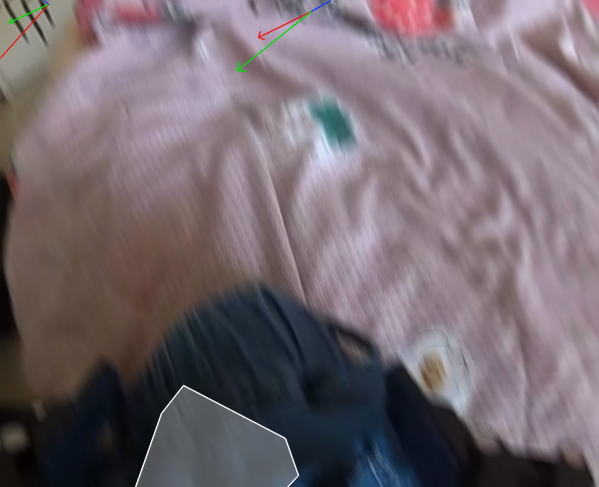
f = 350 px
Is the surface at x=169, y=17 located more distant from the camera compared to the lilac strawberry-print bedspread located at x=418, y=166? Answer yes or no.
yes
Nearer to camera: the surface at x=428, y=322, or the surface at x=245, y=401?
surface at x=245, y=401
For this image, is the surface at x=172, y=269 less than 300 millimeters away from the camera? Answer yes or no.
yes
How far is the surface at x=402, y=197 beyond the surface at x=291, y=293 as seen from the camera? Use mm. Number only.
37
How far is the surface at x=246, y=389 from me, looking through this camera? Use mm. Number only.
72
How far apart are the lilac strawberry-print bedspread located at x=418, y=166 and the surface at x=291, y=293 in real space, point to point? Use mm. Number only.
103
